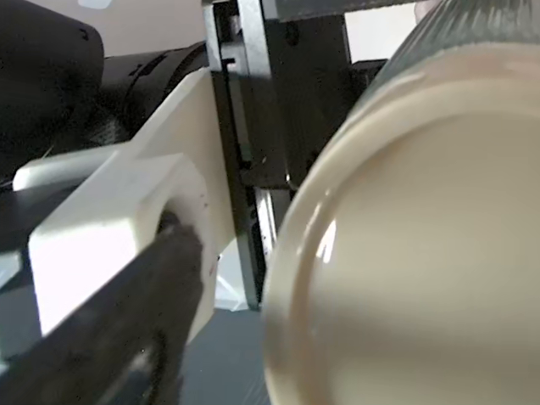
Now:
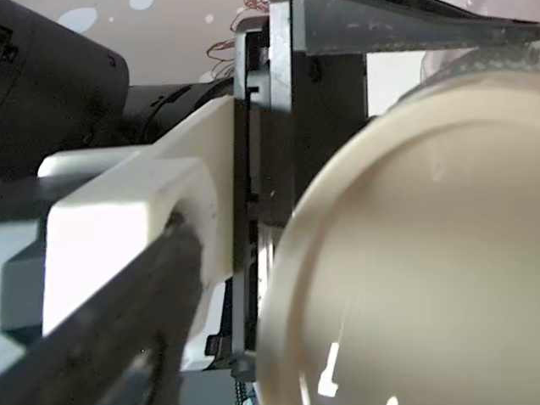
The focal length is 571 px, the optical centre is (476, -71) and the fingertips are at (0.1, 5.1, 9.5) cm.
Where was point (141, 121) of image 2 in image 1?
[120, 92]
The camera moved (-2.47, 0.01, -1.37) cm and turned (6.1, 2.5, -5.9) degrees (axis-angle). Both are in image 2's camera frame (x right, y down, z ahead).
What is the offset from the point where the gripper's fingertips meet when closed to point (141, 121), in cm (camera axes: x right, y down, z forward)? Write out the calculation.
Same point in image 1: (120, 92)
Lens distortion: small
Without the rotation = (120, 92) rotated by (-6.1, -2.5, 5.9) degrees = (52, 124)
Parallax in x = 52 − 141 = -89 px
Pixels from centre = 52 − 476 = -424 px
Depth = (focal length × move right − pixels from centre × move ahead) / parallax = (571 × (-2.47) − (-424) × (-1.37)) / (-89) = (-1410.37 − 580.88) / (-89) = -1991.25 / (-89) = 22.4 cm
Right of the camera ≈ -13.2 cm
Down from the camera ≈ 7.1 cm
Offset = (right, down, depth) − fingertips = (-13.2, 7.1, 22.4) − (0.1, 5.1, 9.5) = (-13.3, 2.0, 12.9) cm
Between the fingers? no
